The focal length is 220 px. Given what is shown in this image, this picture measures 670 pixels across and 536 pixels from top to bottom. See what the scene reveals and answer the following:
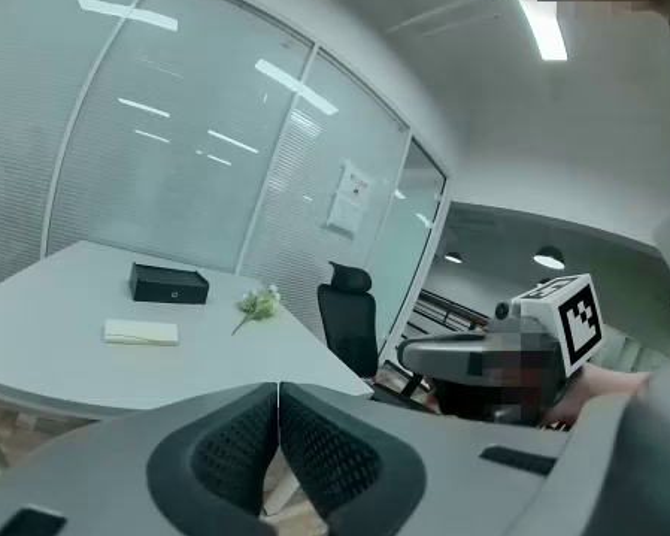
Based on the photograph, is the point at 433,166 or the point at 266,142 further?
the point at 433,166

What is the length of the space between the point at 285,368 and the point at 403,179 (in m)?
2.204

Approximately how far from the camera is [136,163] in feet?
2.626

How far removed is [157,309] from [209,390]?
351 mm

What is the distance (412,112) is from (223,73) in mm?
1794

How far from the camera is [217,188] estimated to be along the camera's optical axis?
3.653ft

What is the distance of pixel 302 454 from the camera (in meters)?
0.083

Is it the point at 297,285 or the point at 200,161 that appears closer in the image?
the point at 200,161

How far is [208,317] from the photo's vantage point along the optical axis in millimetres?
632

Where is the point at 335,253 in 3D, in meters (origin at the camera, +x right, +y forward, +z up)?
(0.002, 1.810, 0.119)

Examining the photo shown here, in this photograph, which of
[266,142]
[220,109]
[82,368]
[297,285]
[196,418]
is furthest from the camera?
[297,285]

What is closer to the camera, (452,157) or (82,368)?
(82,368)

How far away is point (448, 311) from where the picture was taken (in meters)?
3.756

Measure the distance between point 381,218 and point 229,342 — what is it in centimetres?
179.0

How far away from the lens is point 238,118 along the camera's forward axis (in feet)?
3.530

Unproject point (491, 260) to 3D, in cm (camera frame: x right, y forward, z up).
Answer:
(266.0, 362.8, 13.5)

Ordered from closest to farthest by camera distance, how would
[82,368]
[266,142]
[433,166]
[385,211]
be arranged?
[82,368] < [266,142] < [385,211] < [433,166]

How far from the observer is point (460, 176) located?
2.812 meters

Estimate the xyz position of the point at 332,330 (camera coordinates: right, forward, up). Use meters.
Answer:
(-0.010, 1.197, -0.336)

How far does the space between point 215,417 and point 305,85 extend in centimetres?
177.4

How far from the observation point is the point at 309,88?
131.2cm

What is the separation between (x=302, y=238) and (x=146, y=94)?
4.217ft

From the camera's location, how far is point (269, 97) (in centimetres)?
115.6
